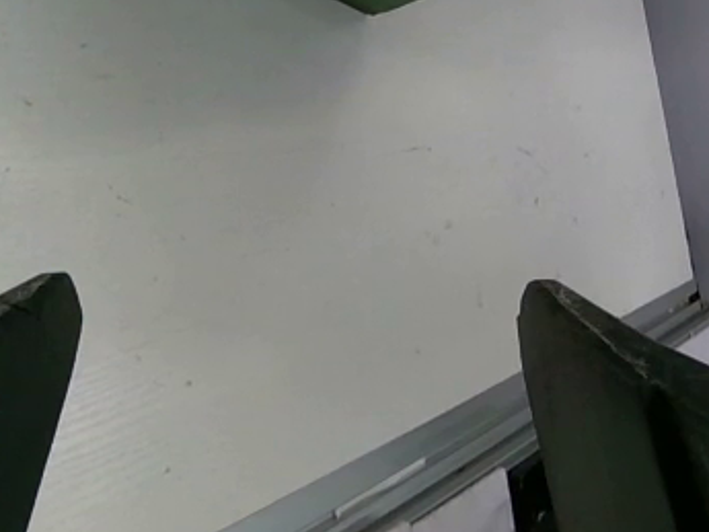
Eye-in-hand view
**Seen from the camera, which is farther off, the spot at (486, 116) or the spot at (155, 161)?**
the spot at (486, 116)

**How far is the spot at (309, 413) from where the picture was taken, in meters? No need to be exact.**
0.41m

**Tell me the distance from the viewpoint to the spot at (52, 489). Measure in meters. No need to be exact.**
0.32m

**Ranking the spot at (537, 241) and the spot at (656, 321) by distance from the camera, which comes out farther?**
the spot at (656, 321)

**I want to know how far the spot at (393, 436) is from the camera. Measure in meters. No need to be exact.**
0.45m

